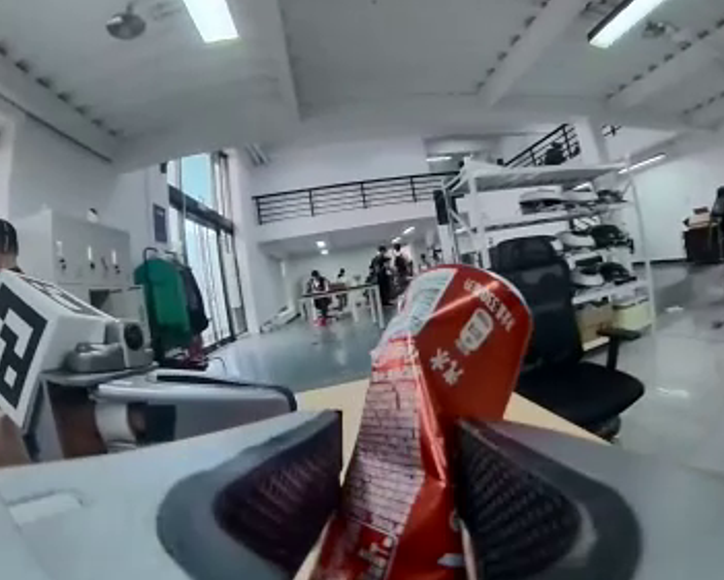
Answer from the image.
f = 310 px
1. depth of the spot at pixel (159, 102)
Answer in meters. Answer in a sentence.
Looking through the camera, the spot at pixel (159, 102) is about 2.096 meters away.
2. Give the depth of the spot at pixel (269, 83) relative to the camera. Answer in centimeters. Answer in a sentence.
From where the picture was taken, the spot at pixel (269, 83) is about 218.1 centimeters away.
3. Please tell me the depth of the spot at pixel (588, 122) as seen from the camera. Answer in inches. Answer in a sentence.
Looking through the camera, the spot at pixel (588, 122) is about 104.9 inches away.
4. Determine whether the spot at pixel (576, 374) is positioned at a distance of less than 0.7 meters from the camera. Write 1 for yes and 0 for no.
0
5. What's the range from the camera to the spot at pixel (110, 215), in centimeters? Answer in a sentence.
The spot at pixel (110, 215) sits 248.3 centimeters from the camera.
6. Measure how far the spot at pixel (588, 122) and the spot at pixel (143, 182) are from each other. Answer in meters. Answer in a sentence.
distance from the spot at pixel (588, 122) to the spot at pixel (143, 182) is roughly 5.129 meters
